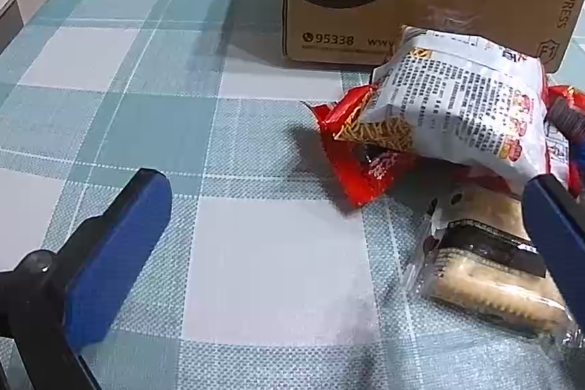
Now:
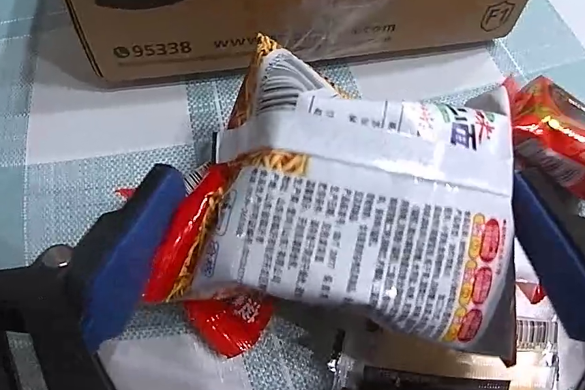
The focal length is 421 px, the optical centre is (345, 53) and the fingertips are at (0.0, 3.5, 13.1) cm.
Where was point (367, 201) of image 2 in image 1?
[459, 71]
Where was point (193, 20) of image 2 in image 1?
[359, 22]
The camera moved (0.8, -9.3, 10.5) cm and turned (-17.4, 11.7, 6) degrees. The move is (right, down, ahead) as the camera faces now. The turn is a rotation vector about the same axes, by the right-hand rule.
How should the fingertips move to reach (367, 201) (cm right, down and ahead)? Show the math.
Match in image 1: (459, 71)
Lens distortion: small
With the camera's turn undone = (459, 71) rotated by (17.4, -11.7, -6) degrees = (367, -66)
Shift in y = -66 - 201 = -267 px
Pixels from centre = -66 - 53 = -119 px
Depth = (focal length * move down - pixels from centre * move ahead) / shift = (421 * (-9.3) - (-119) * 10.5) / (-267) = (-3915.3 - (-1249.5)) / (-267) = -2665.8 / (-267) = 10.0 cm
Right of the camera ≈ 0.5 cm
Down from the camera ≈ 3.7 cm
From the fingertips = (right, down, depth) - fingertips = (0.5, 3.7, 10.0) - (0.0, 3.5, 13.1) = (0.5, 0.2, -3.1) cm
Would the fingertips close on that exact spot? maybe
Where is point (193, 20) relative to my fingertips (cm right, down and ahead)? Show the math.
Match in image 1: (359, 22)
Lens distortion: small
With the camera's turn undone = (359, 22) rotated by (17.4, -11.7, -6) degrees = (259, -112)
Shift in y = -112 - 20 = -132 px
Pixels from centre = -112 - 53 = -165 px
Depth = (focal length * move down - pixels from centre * move ahead) / shift = (421 * (-9.3) - (-165) * 10.5) / (-132) = (-3915.3 - (-1732.5)) / (-132) = -2182.8 / (-132) = 16.5 cm
Right of the camera ≈ -6.3 cm
Down from the camera ≈ -1.4 cm
From the fingertips = (right, down, depth) - fingertips = (-6.3, -1.4, 16.5) - (0.0, 3.5, 13.1) = (-6.3, -4.9, 3.4) cm
Would the fingertips close on that exact spot? no
